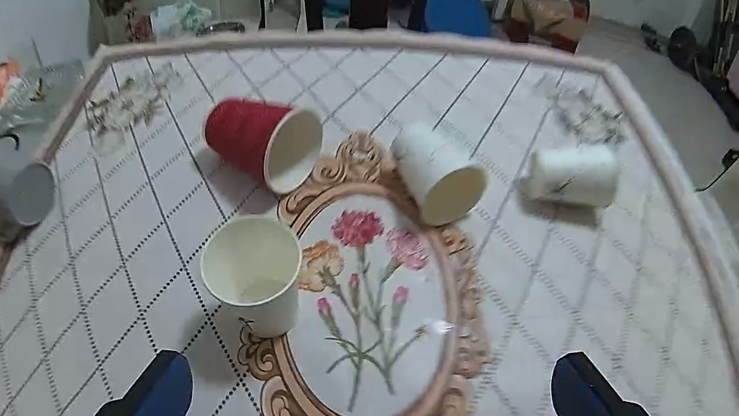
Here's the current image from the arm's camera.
Knock the white cup at (250, 262) into the paper cup at (438, 173): which way does the paper cup at (438, 173) go on camera, right or left? Answer: right
If this shot were displayed unmirrored, unlike a selfie preview, is the oval floral medallion at (364, 396) on the right or left of the white cup at (250, 262)? Answer: right
If objects in the photo were listed from top to bottom, which of the paper cup at (438, 173) or the white cup at (250, 262) would come later? Answer: the white cup
If the red cup at (274, 144) were nudged slightly to the right in the image, would the gap between it and the paper cup at (438, 173) in the photo shrink? Answer: yes
